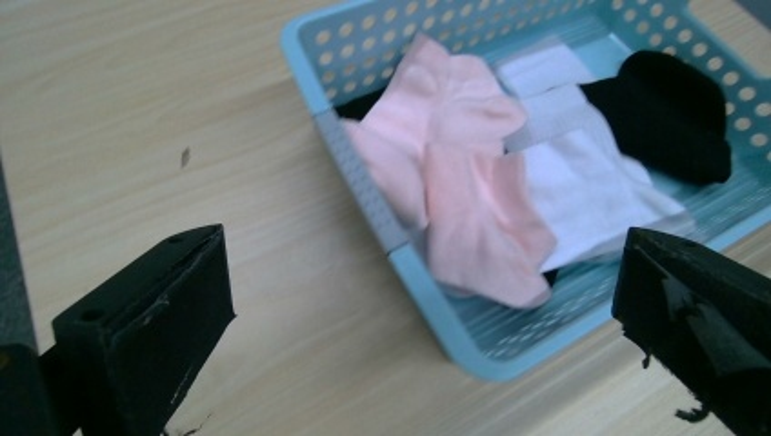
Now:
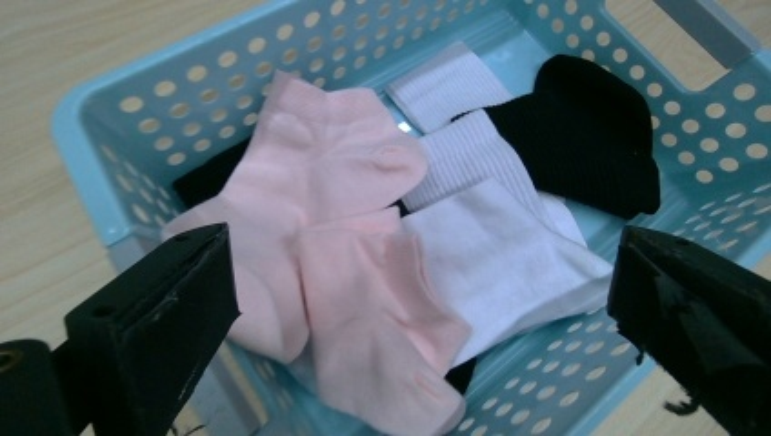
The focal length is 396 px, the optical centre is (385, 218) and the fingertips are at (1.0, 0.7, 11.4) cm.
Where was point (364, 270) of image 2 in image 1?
[476, 179]
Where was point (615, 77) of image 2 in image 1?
[693, 68]
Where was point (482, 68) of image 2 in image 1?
[573, 57]
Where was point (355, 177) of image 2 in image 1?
[468, 120]
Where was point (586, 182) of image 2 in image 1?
[662, 148]
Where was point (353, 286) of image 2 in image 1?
[468, 186]
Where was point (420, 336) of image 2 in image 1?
[515, 240]
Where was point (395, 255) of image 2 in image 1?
[501, 172]
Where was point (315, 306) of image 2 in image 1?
[434, 199]
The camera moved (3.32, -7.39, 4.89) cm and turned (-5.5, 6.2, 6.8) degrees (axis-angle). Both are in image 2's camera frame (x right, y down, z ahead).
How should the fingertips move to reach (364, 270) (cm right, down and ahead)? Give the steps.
In image 1: (476, 179)
Lens distortion: small
Corrected for the turn = (476, 179) rotated by (5.5, -6.2, -6.8) degrees = (425, 133)
Disparity in y = 133 − 270 = -137 px
Pixels from centre = 133 − 218 = -85 px
Depth = (focal length × move down − pixels from centre × move ahead) / disparity = (396 × (-7.39) − (-85) × 4.89) / (-137) = (-2926.44 − (-415.65)) / (-137) = -2510.79 / (-137) = 18.3 cm
Right of the camera = (x − centre x) × depth / focal length = (364 − 385) × 18.3 / 396 = -1.0 cm
Down from the camera = (y − centre y) × depth / focal length = (270 − 218) × 18.3 / 396 = 2.4 cm
Offset = (right, down, depth) − fingertips = (-1.0, 2.4, 18.3) − (1.0, 0.7, 11.4) = (-2.0, 1.7, 6.9) cm
Would the fingertips close on that exact spot? no
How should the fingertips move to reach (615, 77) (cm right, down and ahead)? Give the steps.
In image 1: (693, 68)
Lens distortion: small
Corrected for the turn = (693, 68) rotated by (5.5, -6.2, -6.8) degrees = (620, 3)
Disparity in y = 3 − 77 = -74 px
Pixels from centre = 3 − 218 = -215 px
Depth = (focal length × move down − pixels from centre × move ahead) / disparity = (396 × (-7.39) − (-215) × 4.89) / (-74) = (-2926.44 − (-1051.35)) / (-74) = -1875.09 / (-74) = 25.3 cm
Right of the camera ≈ 14.8 cm
Down from the camera ≈ -9.2 cm
Offset = (right, down, depth) − fingertips = (14.8, -9.2, 25.3) − (1.0, 0.7, 11.4) = (13.8, -9.9, 13.9) cm
Would the fingertips close on that exact spot? no
